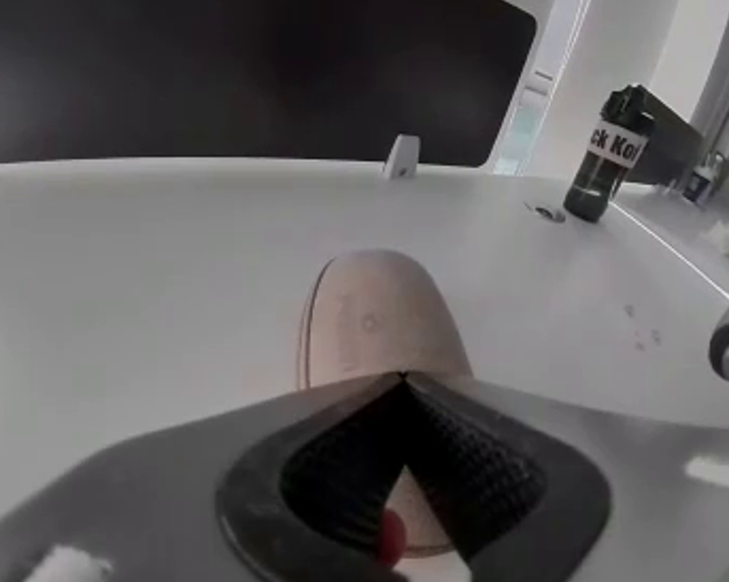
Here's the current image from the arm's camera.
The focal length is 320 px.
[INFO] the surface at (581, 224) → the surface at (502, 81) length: 24.7 centimetres
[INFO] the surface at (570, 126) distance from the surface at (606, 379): 86.8 centimetres
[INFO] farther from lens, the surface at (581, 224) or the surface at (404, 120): The surface at (581, 224)
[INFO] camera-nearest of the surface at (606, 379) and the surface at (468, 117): The surface at (606, 379)
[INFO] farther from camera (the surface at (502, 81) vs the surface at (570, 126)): The surface at (570, 126)
